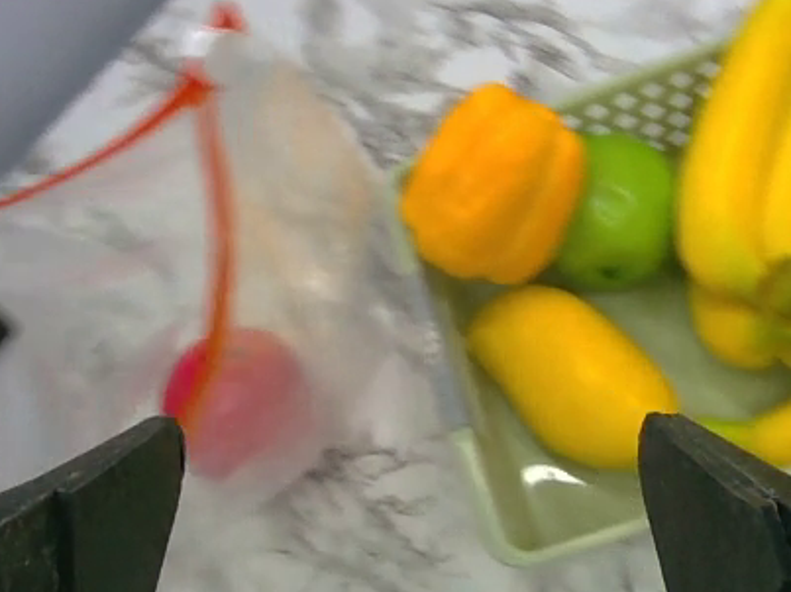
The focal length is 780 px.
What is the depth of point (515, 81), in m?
0.496
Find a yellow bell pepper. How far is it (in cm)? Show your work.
Pixel: (491, 193)
Opposite edges: (452, 275), (537, 105)
Apparent size = √((537 - 452)² + (275 - 105)²) = 190 px
Actual size ≈ 8.3 cm
Distance = focal length · actual size / apparent size = 780 · 8.3 / 190 = 34.1 cm
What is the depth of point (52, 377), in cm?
49.6
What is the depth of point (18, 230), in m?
0.549
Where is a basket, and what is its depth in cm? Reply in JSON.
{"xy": [544, 508], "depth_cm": 39.1}
